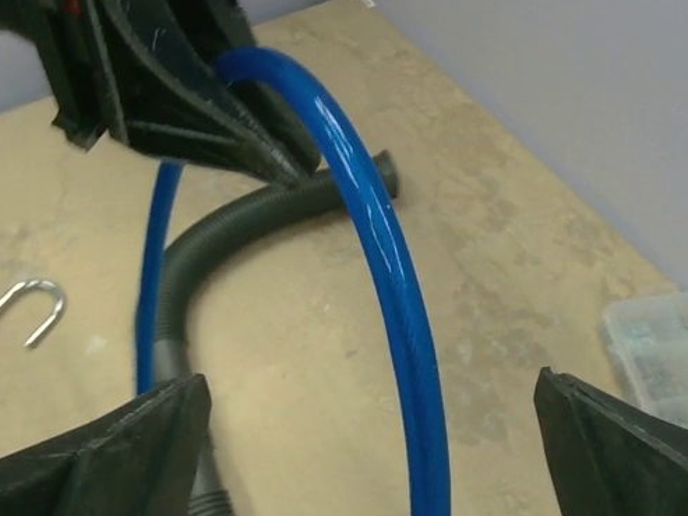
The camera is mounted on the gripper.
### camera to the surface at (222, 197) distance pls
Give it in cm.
Estimated at 66.8 centimeters.

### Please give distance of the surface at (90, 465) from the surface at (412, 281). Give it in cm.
Estimated: 10.6 centimeters.

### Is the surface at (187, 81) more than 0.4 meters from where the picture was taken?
no

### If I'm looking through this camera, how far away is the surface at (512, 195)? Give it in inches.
I'd say 27.0 inches.

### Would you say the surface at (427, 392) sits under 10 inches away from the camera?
yes

